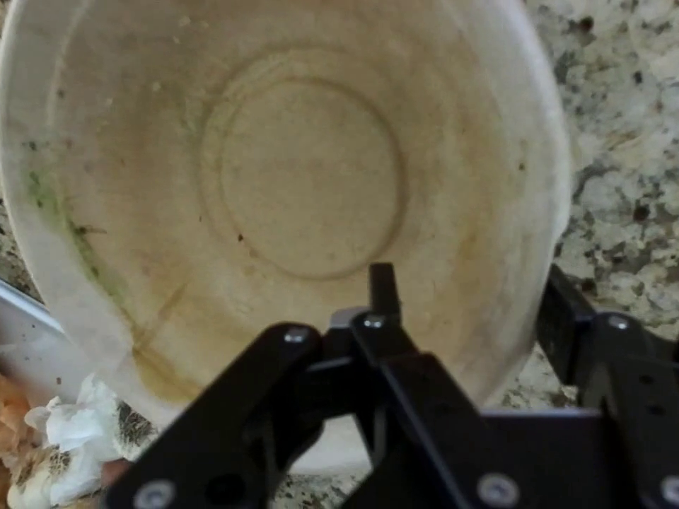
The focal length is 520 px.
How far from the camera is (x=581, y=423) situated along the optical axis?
0.301ft

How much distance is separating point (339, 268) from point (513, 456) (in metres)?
0.168

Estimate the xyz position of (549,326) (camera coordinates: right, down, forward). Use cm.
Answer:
(6.1, 2.1, 14.7)

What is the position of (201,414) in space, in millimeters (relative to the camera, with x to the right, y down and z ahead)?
(-24, 29, 94)

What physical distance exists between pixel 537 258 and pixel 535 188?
2.1 centimetres

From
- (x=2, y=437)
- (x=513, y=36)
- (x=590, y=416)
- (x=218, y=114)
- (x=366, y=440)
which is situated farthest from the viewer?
(x=2, y=437)

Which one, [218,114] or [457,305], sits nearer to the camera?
[457,305]

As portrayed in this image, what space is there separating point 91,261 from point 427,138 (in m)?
0.138

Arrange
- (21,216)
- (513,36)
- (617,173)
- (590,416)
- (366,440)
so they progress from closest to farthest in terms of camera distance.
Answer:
1. (590,416)
2. (366,440)
3. (513,36)
4. (21,216)
5. (617,173)

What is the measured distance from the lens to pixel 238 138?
0.229 m

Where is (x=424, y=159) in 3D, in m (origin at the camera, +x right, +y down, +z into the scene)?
(0.034, -0.038, 0.206)

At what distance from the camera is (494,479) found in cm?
6.9

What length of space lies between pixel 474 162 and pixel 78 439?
0.254m

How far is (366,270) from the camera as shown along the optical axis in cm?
23.5

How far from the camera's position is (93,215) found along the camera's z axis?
0.209 meters

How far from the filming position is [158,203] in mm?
227

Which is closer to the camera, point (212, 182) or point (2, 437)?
point (212, 182)

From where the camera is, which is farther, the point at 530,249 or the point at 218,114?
the point at 218,114

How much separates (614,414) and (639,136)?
0.492 feet

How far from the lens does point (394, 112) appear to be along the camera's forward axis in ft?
0.676

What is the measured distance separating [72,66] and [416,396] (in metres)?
0.165

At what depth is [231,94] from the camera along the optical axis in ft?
0.723

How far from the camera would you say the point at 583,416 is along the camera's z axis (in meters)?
0.094
